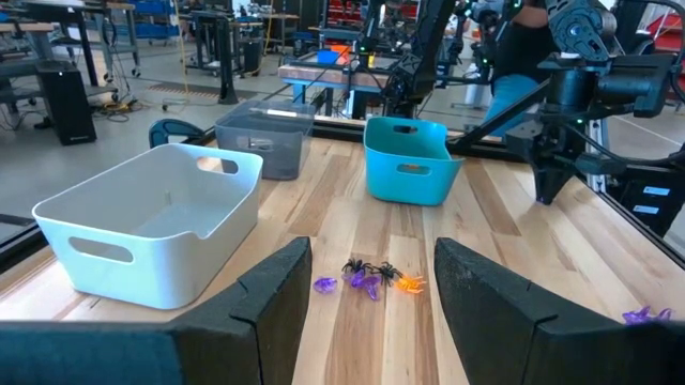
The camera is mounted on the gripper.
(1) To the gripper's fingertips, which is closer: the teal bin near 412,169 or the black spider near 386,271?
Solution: The black spider
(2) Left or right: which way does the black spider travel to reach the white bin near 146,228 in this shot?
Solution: Left
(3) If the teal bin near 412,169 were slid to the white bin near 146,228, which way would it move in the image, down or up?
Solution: Down
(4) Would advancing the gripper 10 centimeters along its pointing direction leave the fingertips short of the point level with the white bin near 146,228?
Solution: Yes
